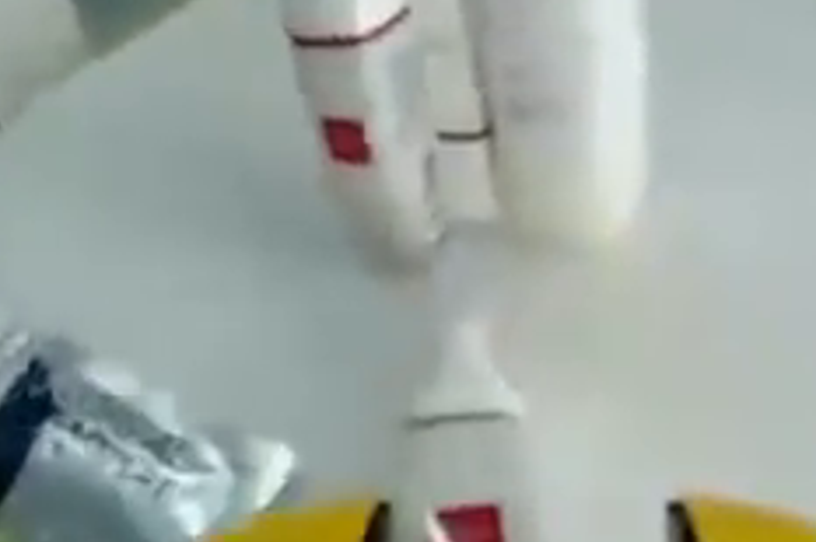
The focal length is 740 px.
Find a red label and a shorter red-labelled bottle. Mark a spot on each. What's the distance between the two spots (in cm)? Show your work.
Red label: pixel (341, 131), depth ~ 19.1 cm
Shorter red-labelled bottle: pixel (348, 15), depth ~ 17.3 cm
Difference across the image ~ 2.8 cm
Depth difference = 19.1 - 17.3 = 1.8 cm
Total distance = sqrt(difference across the image**2 + depth difference**2) = sqrt(2.8**2 + 1.8**2) = 3.3 cm
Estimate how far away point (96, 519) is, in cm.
15.0
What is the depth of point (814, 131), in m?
0.26
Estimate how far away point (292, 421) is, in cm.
17.9
